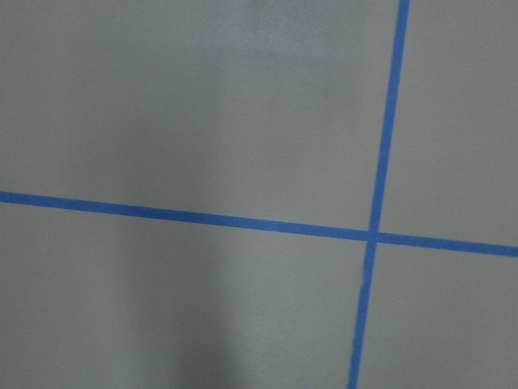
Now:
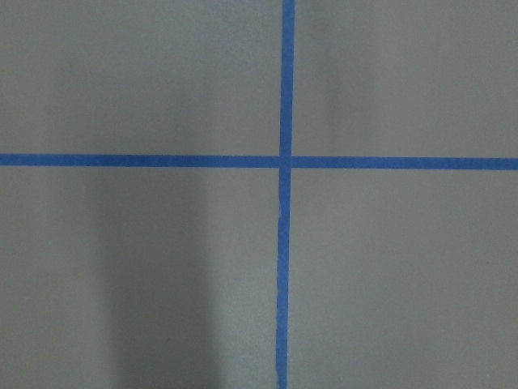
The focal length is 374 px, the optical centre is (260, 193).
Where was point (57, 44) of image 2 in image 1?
[185, 114]
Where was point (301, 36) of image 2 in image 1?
[397, 129]
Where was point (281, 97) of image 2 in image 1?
[374, 180]
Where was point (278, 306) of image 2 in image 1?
[351, 362]
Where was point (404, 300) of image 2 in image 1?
[461, 366]
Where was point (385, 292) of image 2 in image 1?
[446, 358]
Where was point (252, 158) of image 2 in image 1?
[344, 230]
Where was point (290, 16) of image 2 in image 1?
[390, 112]
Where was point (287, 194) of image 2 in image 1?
[370, 264]
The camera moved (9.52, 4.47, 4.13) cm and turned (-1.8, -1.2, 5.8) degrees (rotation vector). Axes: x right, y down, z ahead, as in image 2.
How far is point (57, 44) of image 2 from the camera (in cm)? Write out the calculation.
In image 1: (185, 114)
Lens distortion: small
Without the rotation = (185, 114) rotated by (1.8, 1.2, -5.8) degrees = (184, 110)
Disparity in x = 184 − 57 = 127 px
Pixels from centre = 184 − 260 = -76 px
Depth = (focal length × move right − pixels from centre × move ahead) / disparity = (374 × 9.52 − (-76) × 4.13) / 127 = (3560.48 − (-313.88)) / 127 = 3874.36 / 127 = 30.5 cm
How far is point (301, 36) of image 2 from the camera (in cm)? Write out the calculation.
In image 1: (397, 129)
Lens distortion: small
Without the rotation = (397, 129) rotated by (1.8, 1.2, -5.8) degrees = (399, 102)
Disparity in x = 399 − 301 = 98 px
Pixels from centre = 399 − 260 = 139 px
Depth = (focal length × move right − pixels from centre × move ahead) / disparity = (374 × 9.52 − 139 × 4.13) / 98 = (3560.48 − 574.07) / 98 = 2986.41 / 98 = 30.5 cm
